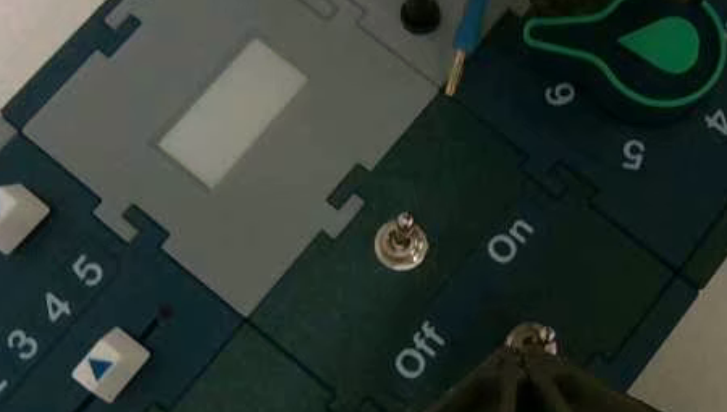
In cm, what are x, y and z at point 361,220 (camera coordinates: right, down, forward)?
(0.0, 0.5, 23.6)

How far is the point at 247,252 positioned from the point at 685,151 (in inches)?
5.90

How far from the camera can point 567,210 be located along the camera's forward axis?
0.740ft

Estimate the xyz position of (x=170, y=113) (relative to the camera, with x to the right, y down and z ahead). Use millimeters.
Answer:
(-64, -31, 253)

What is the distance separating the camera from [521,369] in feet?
0.394

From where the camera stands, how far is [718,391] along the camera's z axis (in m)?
0.280

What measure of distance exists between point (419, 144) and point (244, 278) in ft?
0.238

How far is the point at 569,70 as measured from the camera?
0.770 ft

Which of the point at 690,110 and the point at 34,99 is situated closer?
the point at 690,110

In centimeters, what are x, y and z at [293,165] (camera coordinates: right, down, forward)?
(-2.2, -1.3, 24.3)

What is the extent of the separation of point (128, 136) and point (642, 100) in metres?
0.170

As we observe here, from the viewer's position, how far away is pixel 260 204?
0.242 meters

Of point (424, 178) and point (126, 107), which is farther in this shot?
point (126, 107)

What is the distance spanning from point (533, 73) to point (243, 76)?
0.099m

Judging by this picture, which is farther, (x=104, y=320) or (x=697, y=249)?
(x=104, y=320)

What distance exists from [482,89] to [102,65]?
0.131 m

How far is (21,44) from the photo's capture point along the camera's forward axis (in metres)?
0.368

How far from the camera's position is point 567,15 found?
219 millimetres

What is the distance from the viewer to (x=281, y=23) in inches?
10.00

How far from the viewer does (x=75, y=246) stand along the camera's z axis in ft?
0.816

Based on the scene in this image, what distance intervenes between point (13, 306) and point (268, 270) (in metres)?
0.084
